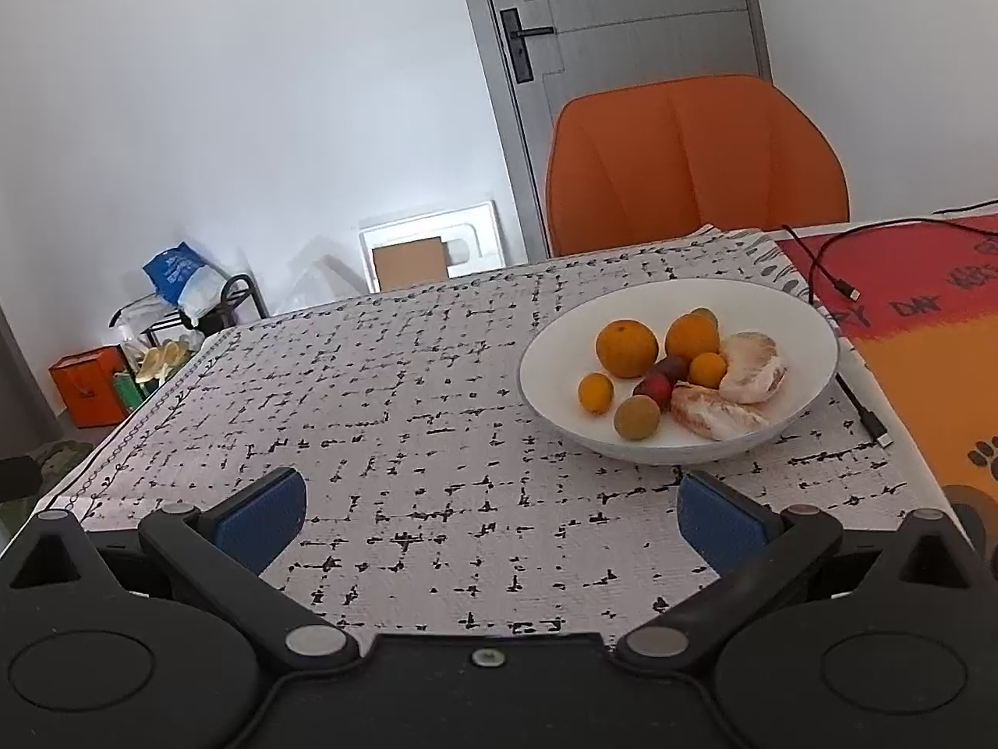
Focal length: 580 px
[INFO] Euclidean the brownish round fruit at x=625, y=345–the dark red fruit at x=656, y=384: 5 centimeters
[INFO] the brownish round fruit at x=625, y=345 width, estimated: 4 centimeters
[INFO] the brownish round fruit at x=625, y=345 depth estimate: 38 centimeters
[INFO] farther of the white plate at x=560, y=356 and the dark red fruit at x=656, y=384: the white plate
